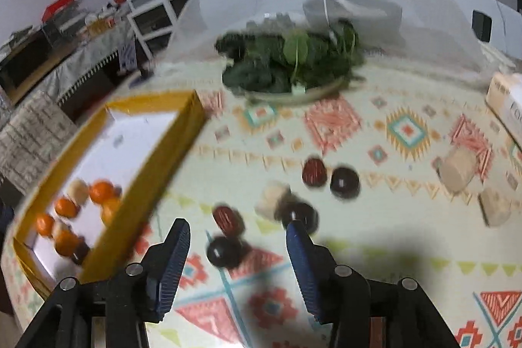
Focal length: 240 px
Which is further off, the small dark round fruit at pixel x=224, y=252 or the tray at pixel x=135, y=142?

the tray

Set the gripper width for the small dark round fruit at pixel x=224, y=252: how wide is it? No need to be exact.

28 mm

